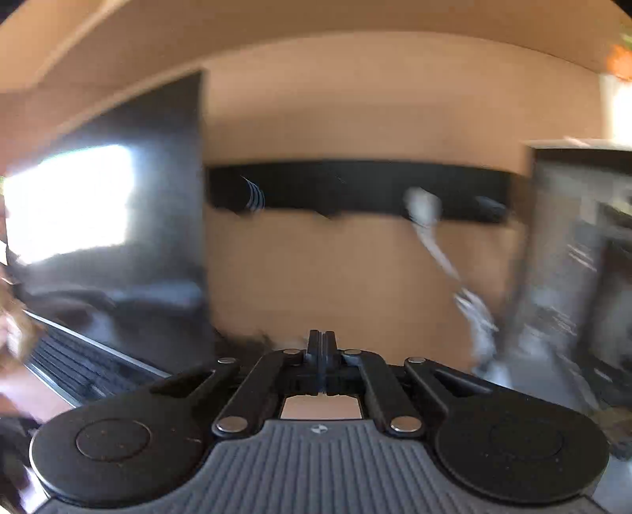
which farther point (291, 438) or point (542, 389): Point (542, 389)
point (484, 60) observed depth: 11.9 inches
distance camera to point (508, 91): 12.2 inches
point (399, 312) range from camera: 18.4 inches
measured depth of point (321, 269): 18.6 inches
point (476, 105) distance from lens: 13.1 inches
